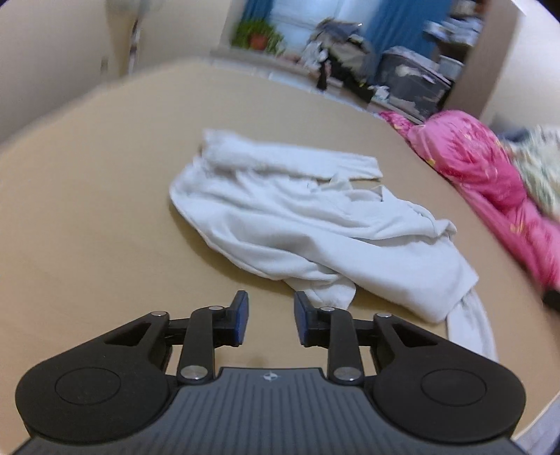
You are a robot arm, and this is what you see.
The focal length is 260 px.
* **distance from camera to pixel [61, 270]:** 21.3 centimeters
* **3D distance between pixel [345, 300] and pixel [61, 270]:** 32.5 centimeters
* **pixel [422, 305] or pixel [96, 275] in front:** Pixel [96, 275]
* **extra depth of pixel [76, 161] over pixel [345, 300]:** 6.0 centimeters
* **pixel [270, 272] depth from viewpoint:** 27.6 centimeters
